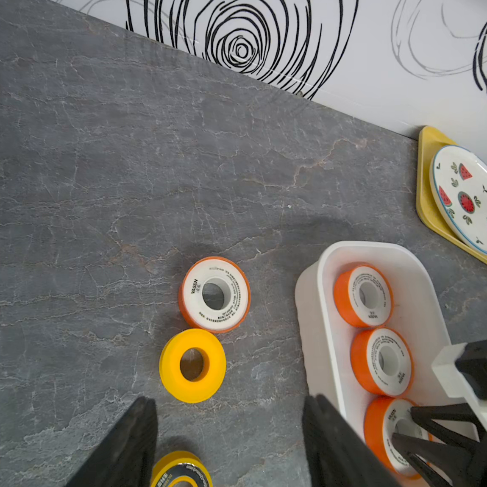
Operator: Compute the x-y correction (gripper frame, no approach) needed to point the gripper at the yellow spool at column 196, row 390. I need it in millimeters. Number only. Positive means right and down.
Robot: -28, 127
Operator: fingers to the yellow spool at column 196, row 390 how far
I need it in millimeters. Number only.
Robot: 167
